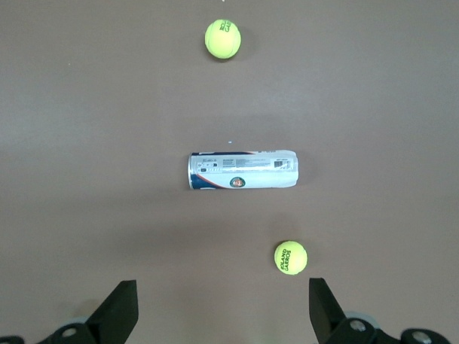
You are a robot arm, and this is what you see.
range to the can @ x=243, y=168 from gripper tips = 0.397 meters.
